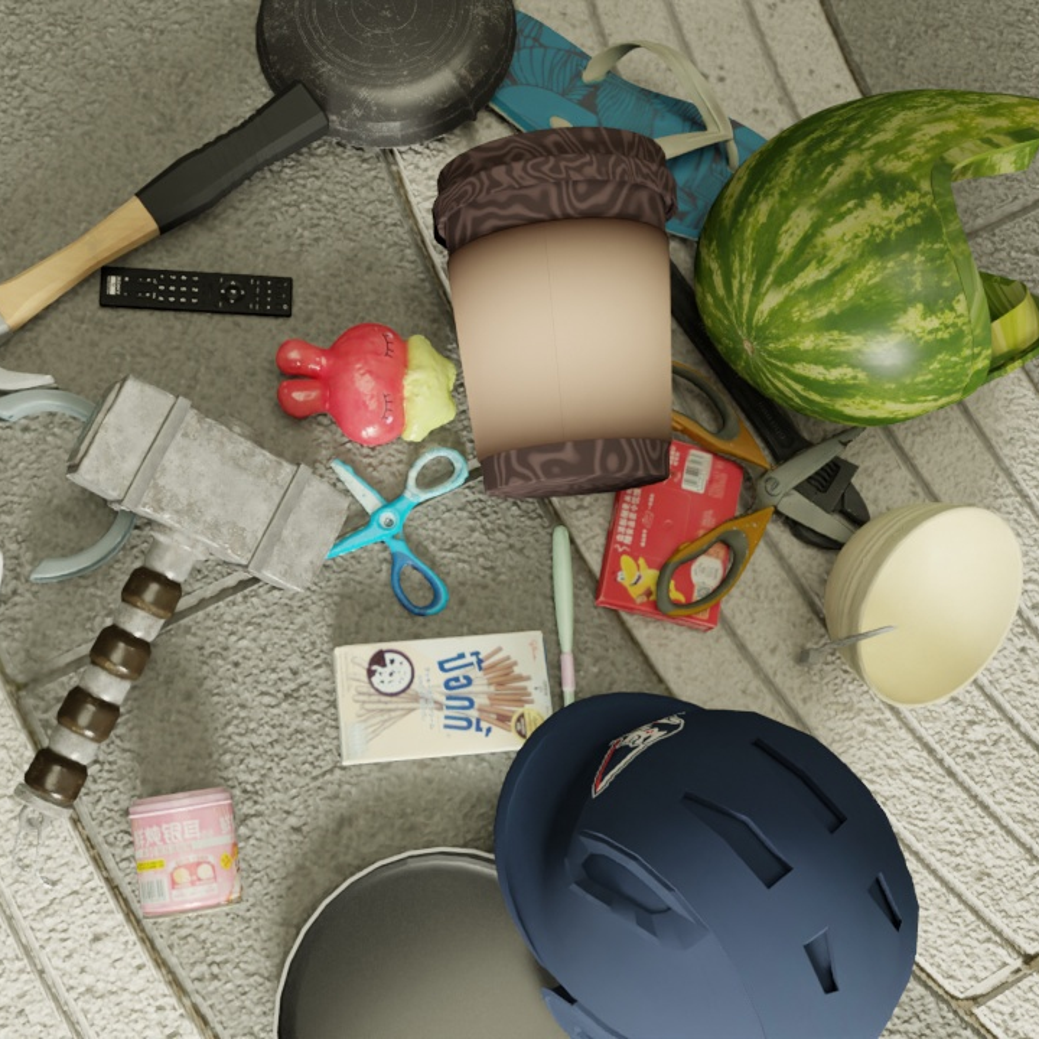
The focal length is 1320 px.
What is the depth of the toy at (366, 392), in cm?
95.7
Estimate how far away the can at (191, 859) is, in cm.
86.4
